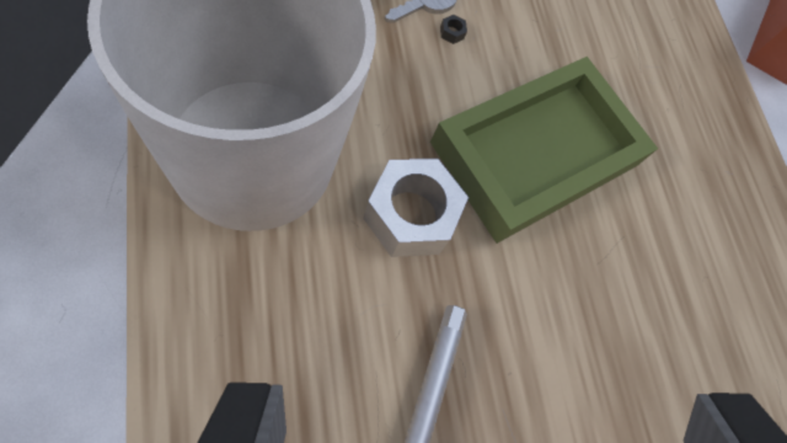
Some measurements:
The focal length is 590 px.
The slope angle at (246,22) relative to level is 86°.
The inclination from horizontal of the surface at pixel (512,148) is 0°.
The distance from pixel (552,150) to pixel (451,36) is 8.1 centimeters.
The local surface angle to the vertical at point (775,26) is 0°.
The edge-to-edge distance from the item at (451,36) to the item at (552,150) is 4.5 centimeters.
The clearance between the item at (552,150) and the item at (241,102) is 4.6 centimeters.
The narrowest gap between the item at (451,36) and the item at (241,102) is 8.3 centimeters.
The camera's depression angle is 66°.
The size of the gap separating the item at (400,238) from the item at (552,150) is 1.0 centimeters.
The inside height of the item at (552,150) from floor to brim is 1.1 centimeters.
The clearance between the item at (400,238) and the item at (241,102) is 1.9 centimeters.
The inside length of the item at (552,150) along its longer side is 7.7 centimeters.
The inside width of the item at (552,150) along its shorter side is 4.4 centimeters.
